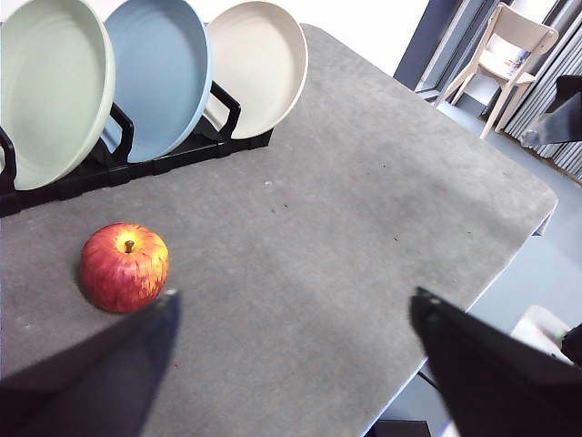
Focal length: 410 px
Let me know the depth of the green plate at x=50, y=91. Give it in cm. The depth is 43.4 centimetres.
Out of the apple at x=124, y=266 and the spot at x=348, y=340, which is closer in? The apple at x=124, y=266 is nearer.
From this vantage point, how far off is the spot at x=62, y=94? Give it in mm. Maybe 427 millimetres.
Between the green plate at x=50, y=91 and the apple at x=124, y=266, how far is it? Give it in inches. ~8.8 inches
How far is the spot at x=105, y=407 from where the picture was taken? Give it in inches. 3.5 inches.
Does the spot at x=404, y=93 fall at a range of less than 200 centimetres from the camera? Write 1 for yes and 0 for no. 1
